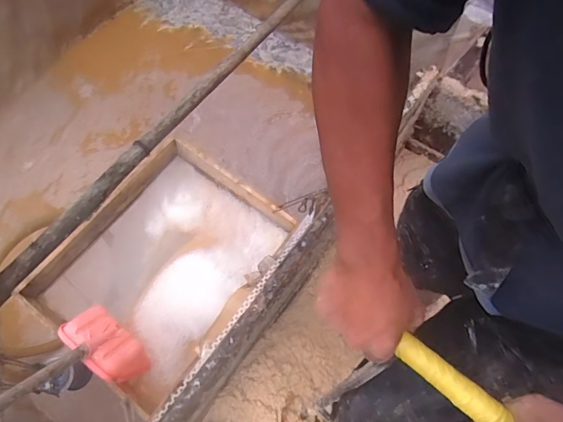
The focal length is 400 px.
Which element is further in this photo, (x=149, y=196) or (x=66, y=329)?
(x=149, y=196)

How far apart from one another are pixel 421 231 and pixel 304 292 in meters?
0.585

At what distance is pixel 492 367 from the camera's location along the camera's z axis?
506 mm

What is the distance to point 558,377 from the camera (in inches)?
18.47

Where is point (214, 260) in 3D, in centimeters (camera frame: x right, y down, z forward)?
(-30.0, 21.8, 176.5)

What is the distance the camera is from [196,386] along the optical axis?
2.684ft

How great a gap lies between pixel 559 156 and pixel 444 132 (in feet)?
3.761

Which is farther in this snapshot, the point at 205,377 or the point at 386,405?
the point at 205,377

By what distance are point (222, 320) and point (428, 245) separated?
98.9cm

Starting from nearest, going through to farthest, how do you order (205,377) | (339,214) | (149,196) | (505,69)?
(505,69), (339,214), (205,377), (149,196)

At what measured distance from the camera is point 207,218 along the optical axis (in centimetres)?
195.8

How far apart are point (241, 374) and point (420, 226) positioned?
0.628m

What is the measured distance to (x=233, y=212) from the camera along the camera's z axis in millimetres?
1989

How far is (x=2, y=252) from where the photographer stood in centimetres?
156.2

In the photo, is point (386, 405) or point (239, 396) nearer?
point (386, 405)

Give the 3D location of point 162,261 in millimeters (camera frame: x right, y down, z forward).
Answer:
(-572, 240, 1869)

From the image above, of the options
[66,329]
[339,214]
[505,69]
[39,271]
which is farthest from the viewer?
[39,271]

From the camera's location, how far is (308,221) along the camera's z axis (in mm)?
1522

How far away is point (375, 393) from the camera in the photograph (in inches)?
22.40

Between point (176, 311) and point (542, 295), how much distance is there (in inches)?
57.54

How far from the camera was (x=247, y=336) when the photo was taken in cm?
90.1

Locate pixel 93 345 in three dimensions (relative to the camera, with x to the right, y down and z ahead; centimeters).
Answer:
(-61.5, 43.7, 126.1)

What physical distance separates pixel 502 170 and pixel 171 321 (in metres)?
1.481
